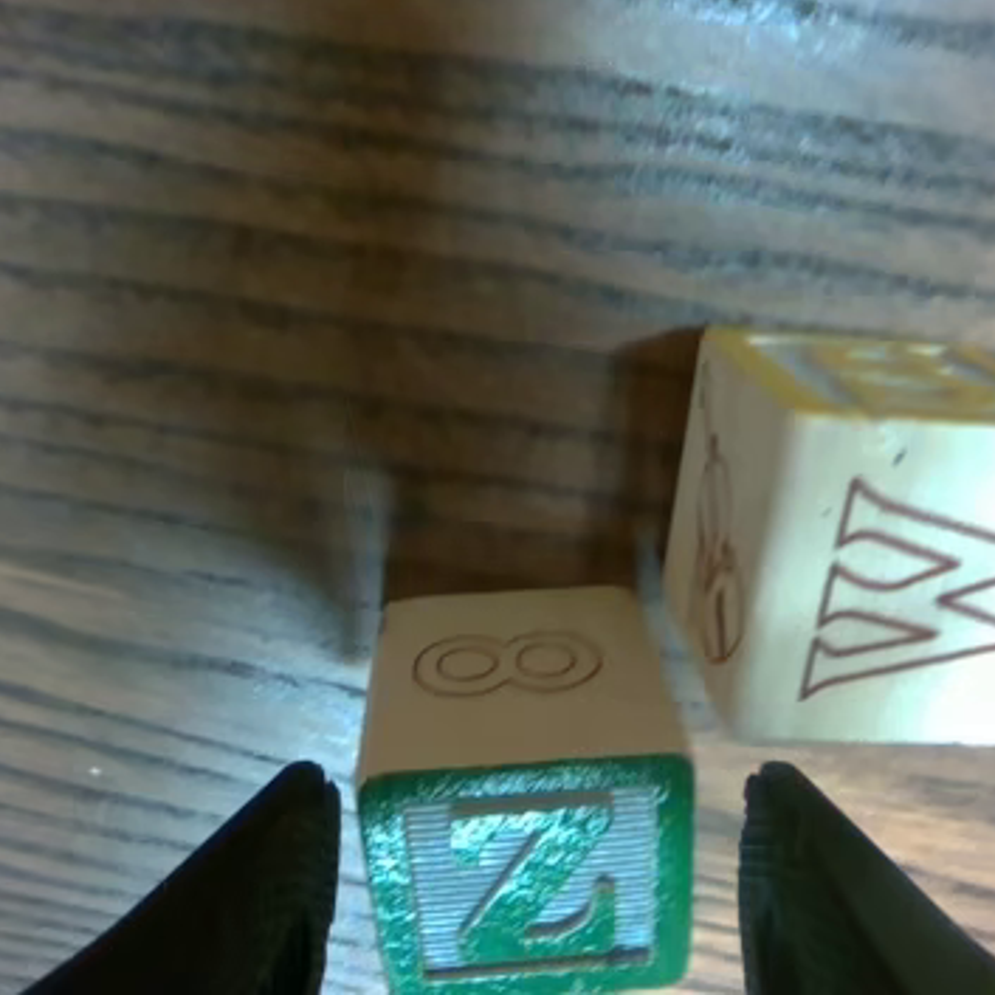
1. sideways move needed to align with the whitish block at (897, 491)?
A: left 0.030 m B: right 0.030 m
B
